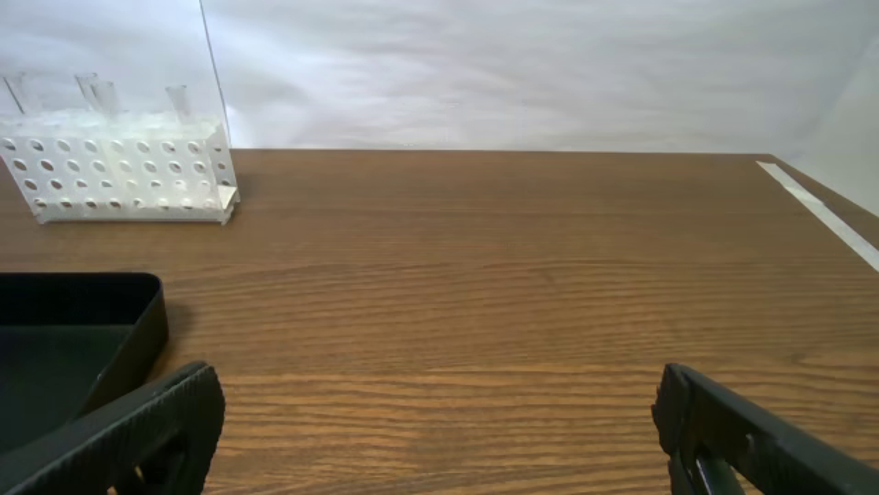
the black tray near (84, 321) L/R: left
depth at the black tray near (84, 321): 0.326 m
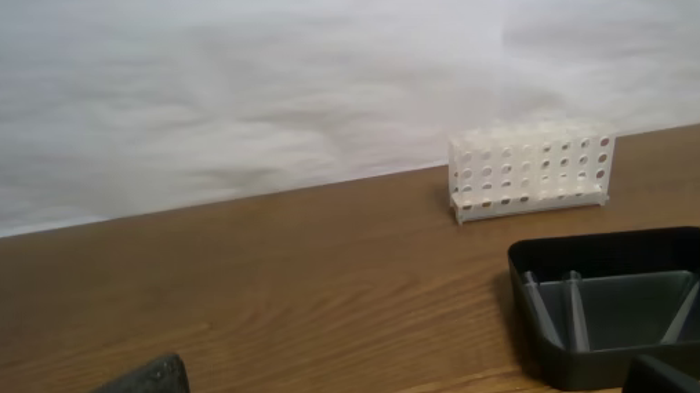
the black tray near (657, 293) L/R: right
depth at the black tray near (657, 293): 0.384 m
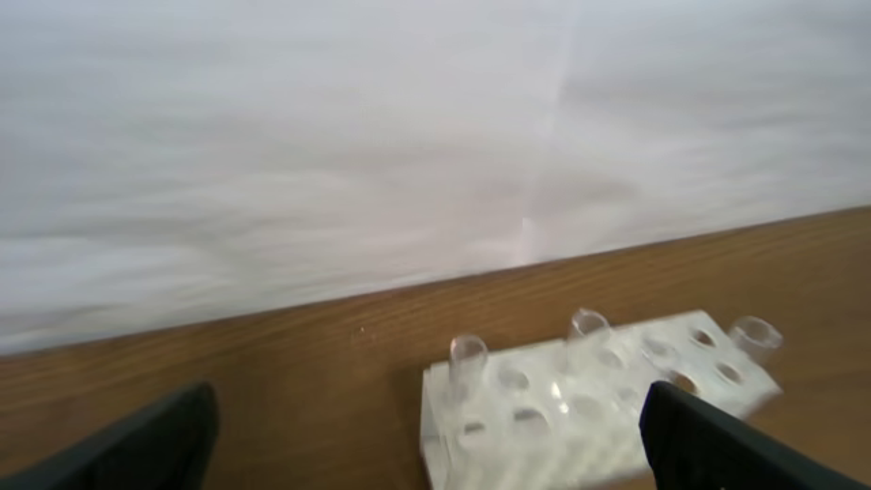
the test tube near (754, 335) L/R: right
depth at the test tube near (754, 335): 0.369 m
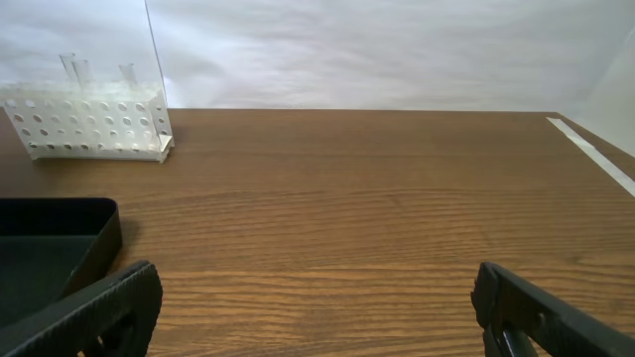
the tray near (61, 232) L/R: left
depth at the tray near (61, 232): 0.326 m
